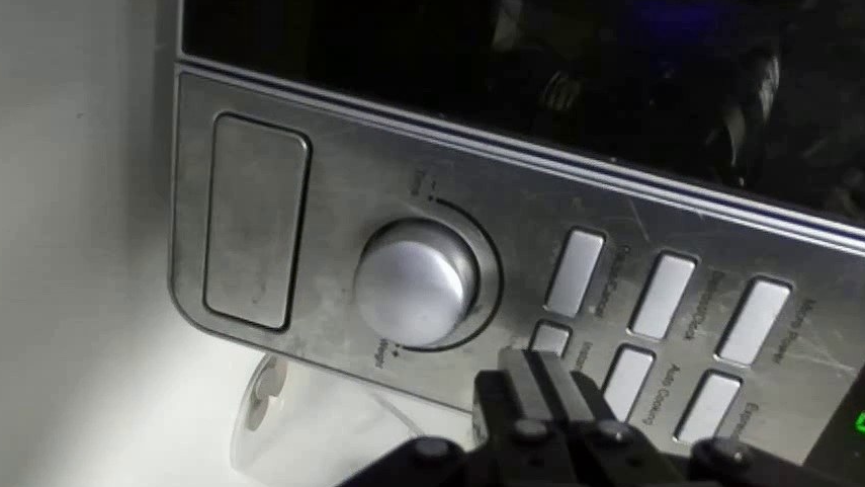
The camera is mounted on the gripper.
Q: If the round knob at (414, 286) drifted to the left in the image, would it gain clearance from the short button at (549, 337)?
A: yes
Q: In a mirror-image copy of the picture, is the round knob at (414, 286) farther left than the short button at (549, 337)?
A: no
Q: Rejecting the object shown lower in the frame, which of the round knob at (414, 286) or the longer button at (626, 383) would be chosen?
A: the round knob
